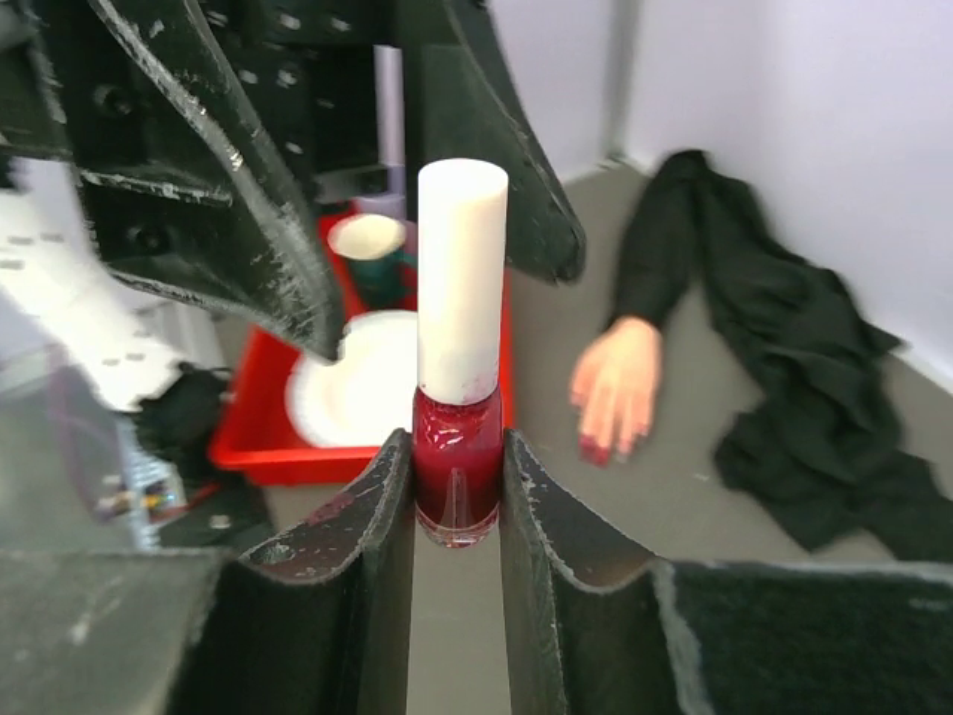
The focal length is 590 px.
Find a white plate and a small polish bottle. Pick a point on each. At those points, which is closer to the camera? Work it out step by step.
White plate: pixel (349, 402), depth ≈ 65.5 cm
Small polish bottle: pixel (462, 212), depth ≈ 9.6 cm
Compare the depths: 9.6 < 65.5
Closer to the camera: small polish bottle
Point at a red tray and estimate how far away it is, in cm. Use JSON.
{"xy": [273, 455], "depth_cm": 55.8}
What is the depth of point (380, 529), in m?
0.085
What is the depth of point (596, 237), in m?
0.858
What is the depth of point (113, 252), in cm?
13.6
